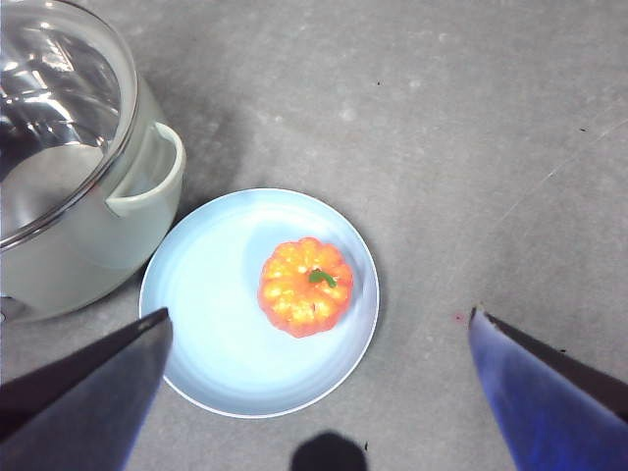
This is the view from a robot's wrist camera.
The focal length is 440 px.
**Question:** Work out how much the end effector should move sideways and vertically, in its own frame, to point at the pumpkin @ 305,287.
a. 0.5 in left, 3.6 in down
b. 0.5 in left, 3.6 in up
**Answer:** a.

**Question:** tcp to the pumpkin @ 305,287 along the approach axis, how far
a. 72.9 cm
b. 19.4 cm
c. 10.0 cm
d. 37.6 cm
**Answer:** b.

